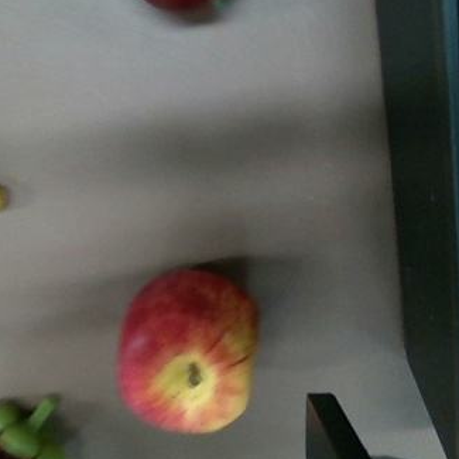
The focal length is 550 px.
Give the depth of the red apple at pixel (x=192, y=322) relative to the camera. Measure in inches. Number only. 9.3
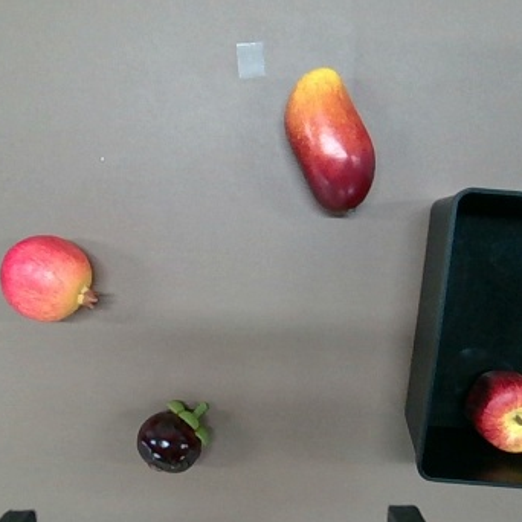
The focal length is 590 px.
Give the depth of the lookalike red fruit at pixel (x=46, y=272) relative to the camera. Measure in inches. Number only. 19.8
